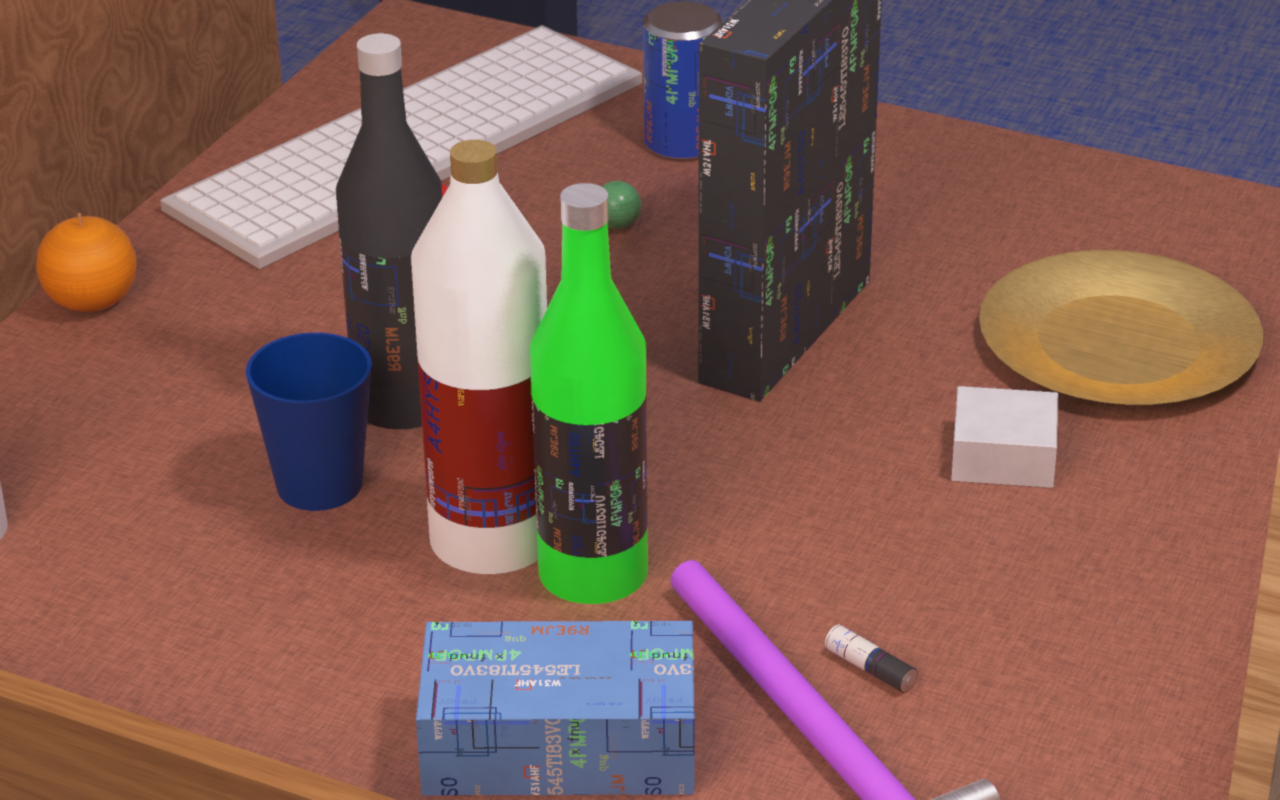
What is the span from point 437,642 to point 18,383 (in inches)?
20.60

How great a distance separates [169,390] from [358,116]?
40.7 centimetres

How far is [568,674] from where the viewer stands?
5.848ft

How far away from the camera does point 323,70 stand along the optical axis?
8.437 ft

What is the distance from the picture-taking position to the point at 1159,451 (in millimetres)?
2080

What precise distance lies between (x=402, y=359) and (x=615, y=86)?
0.528 metres

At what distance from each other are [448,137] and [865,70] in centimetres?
44.7

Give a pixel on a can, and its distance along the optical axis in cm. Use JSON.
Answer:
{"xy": [674, 76], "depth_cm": 238.2}

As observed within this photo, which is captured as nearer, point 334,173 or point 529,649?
point 529,649

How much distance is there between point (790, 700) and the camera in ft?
5.991

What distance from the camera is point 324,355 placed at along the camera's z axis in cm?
203.7

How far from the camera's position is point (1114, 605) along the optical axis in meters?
1.935

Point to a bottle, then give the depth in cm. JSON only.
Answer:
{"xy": [478, 367], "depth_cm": 187.1}

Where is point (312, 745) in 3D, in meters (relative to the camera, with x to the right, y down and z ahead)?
(-0.210, 0.222, 1.826)

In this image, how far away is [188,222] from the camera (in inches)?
92.34

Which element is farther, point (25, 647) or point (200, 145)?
point (200, 145)

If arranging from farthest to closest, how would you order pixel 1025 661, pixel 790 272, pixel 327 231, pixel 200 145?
pixel 200 145
pixel 327 231
pixel 790 272
pixel 1025 661

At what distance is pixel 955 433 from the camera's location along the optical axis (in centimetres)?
203.7

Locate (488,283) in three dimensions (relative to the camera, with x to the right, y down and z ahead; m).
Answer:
(-0.098, -0.075, 1.837)
